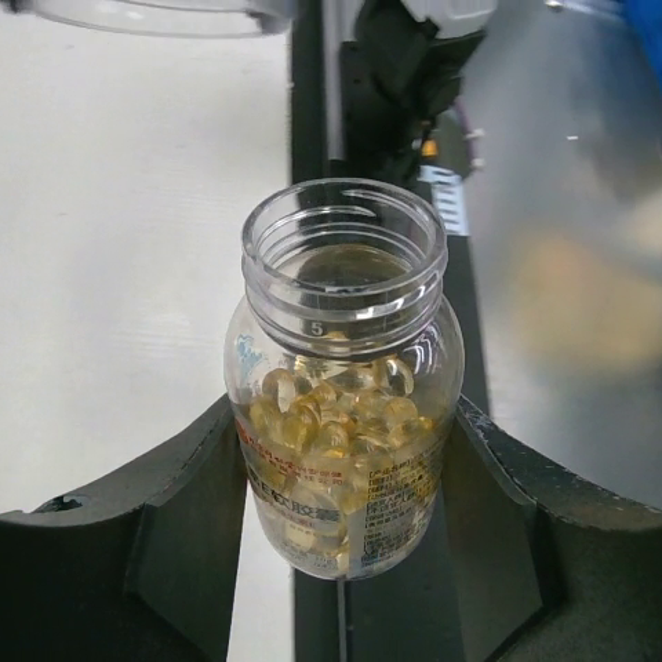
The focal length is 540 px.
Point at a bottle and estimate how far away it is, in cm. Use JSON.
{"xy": [345, 345], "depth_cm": 9.5}
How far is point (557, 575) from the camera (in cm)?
6.1
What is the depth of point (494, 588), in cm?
8.9
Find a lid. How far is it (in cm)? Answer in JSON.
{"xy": [229, 19], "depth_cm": 49.6}
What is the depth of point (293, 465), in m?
0.110
